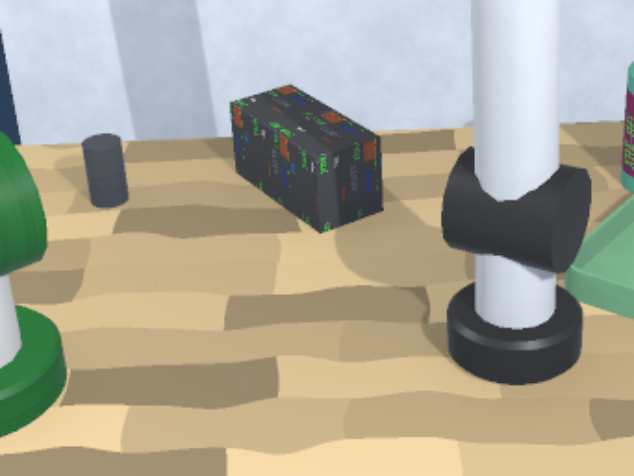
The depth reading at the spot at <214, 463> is 81 centimetres.
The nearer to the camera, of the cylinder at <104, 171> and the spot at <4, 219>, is the spot at <4, 219>.
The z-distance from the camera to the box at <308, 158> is 103 centimetres.
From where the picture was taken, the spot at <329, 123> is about 108 centimetres away.
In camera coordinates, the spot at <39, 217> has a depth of 82 centimetres.
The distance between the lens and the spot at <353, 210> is 107 centimetres.
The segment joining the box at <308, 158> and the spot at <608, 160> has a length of 29 centimetres.
